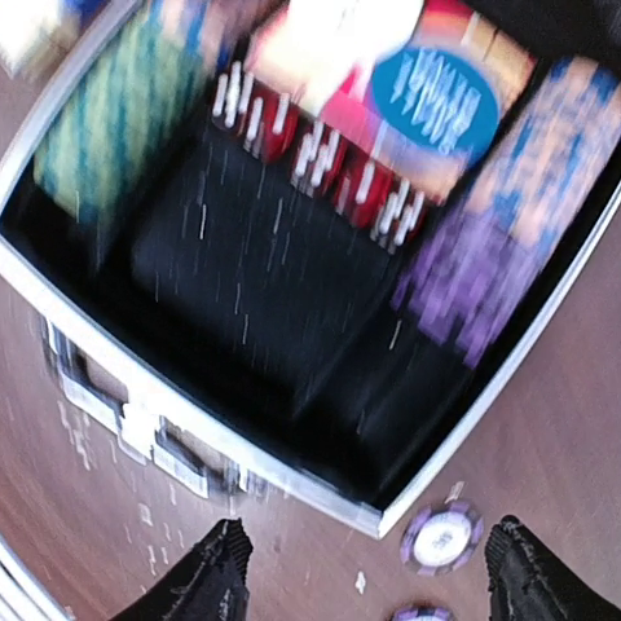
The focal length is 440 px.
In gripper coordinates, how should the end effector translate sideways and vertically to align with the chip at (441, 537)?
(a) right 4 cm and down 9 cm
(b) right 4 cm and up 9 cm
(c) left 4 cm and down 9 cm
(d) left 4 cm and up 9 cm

a

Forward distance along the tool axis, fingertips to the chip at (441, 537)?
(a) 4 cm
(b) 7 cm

b

